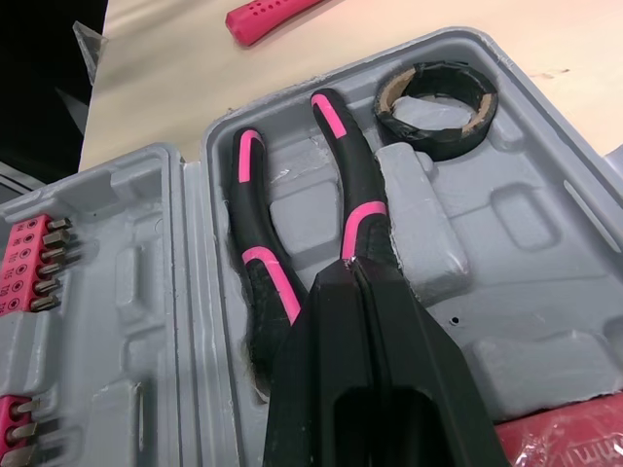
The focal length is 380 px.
* **sensor-to-tape roll located at x=436, y=110 distance (centimeters):** 14
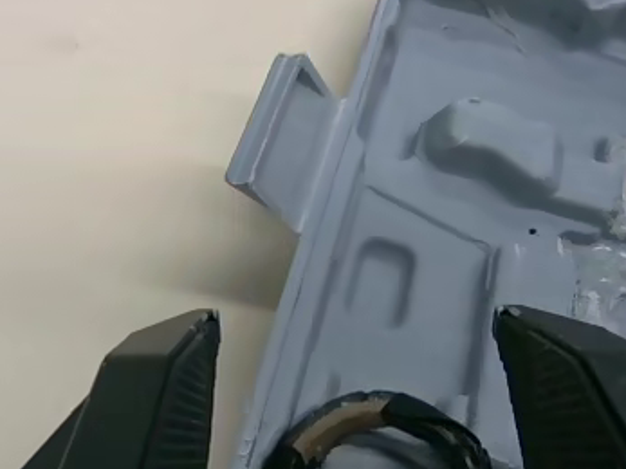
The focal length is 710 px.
* **sensor-to-surface at x=596, y=137 distance (centimeters):** 20
